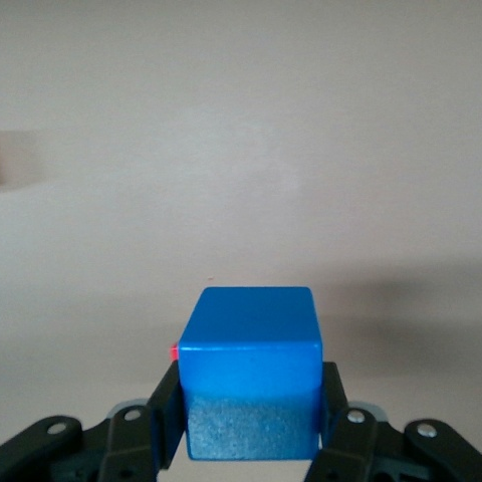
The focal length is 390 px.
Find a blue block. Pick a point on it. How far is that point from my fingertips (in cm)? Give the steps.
Where the fingertips would meet: at (257, 384), depth ≈ 16.4 cm
Blue block: at (250, 346), depth ≈ 13.0 cm
Forward = object depth - fingertip depth = 13.0 - 16.4 = -3.4 cm
Right of the fingertips ≈ 0.0 cm
Down from the fingertips ≈ -2.5 cm
Total distance = √(forward² + right² + down²) = √((-3.4)² + 0.0² + (-2.5)²) = 4.2 cm
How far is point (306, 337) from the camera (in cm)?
13.3
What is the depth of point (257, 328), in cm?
14.0
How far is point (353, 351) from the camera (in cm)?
36.1
